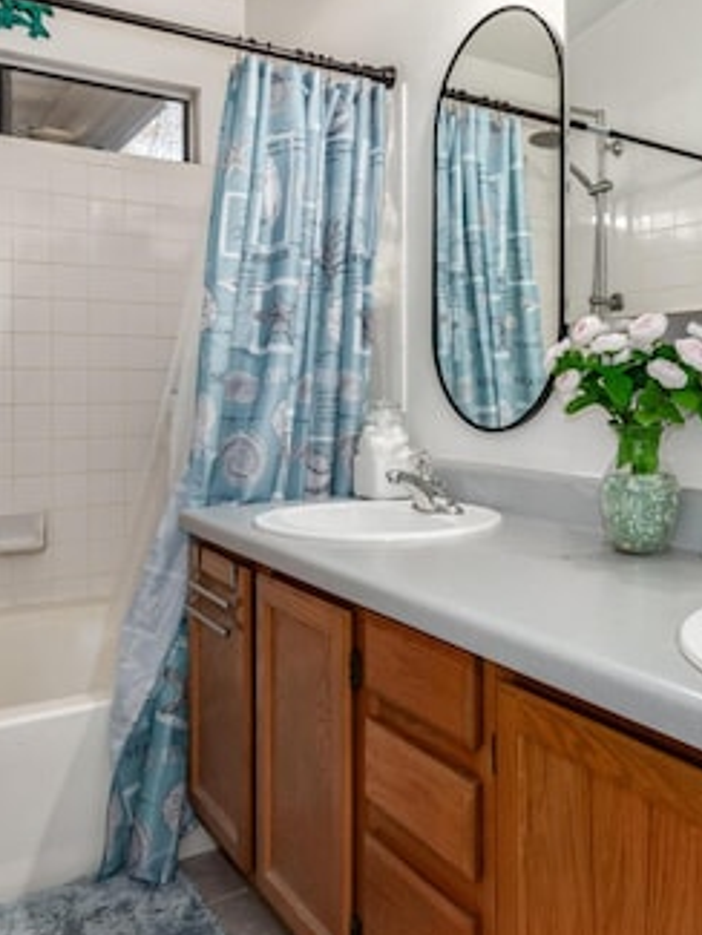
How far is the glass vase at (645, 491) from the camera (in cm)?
133.6
